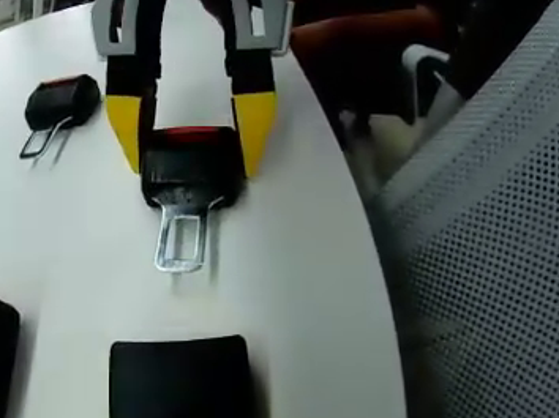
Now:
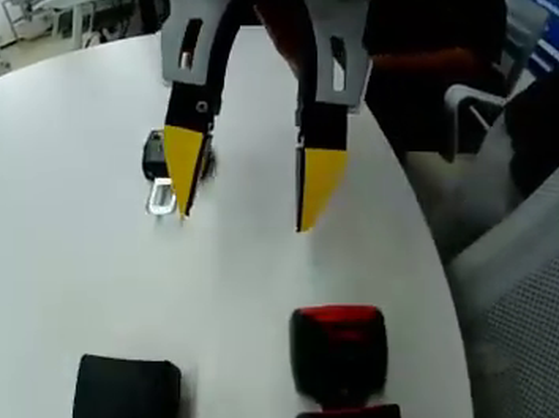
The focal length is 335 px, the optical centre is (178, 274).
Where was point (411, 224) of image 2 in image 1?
[318, 153]
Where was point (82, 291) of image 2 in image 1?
out of view
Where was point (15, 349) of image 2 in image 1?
out of view
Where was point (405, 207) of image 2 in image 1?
[312, 136]
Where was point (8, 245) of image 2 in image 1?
out of view
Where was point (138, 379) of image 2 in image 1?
out of view
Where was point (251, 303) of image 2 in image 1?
[104, 241]
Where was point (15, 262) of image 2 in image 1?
out of view
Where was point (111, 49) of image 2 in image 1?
[43, 21]
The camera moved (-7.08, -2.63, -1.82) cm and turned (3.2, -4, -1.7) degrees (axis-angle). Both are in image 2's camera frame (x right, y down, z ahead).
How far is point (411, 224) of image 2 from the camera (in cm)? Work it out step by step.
Same point in image 1: (318, 153)
Lens distortion: too large to triangulate
Estimated depth ~ 20.8 cm
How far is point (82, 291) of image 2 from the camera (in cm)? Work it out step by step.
Same point in image 1: out of view, so can't triangulate
Estimated depth ~ 22.0 cm
